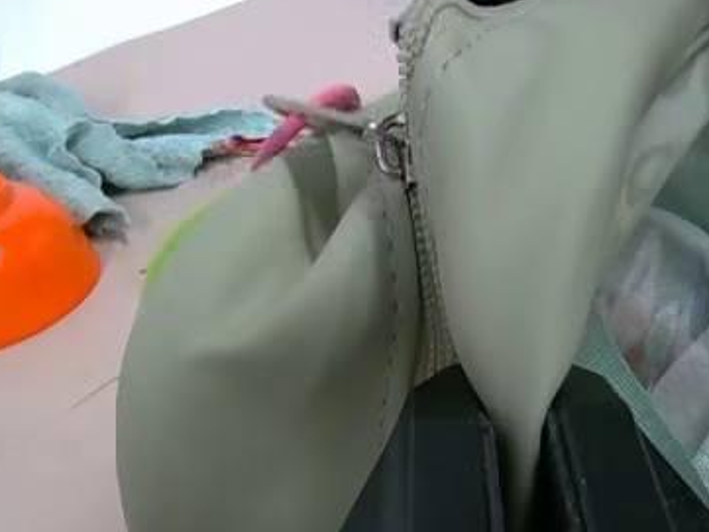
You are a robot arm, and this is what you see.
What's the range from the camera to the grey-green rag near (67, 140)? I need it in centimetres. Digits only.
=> 44.8
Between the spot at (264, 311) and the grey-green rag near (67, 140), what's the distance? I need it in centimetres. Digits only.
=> 37.6
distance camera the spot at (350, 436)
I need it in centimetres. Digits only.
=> 10.9
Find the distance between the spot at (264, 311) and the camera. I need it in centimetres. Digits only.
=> 10.9
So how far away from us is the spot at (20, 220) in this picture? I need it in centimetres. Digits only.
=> 36.8
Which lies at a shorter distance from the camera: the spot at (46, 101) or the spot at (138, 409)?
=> spot at (138, 409)
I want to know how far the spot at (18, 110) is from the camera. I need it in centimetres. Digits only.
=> 46.7
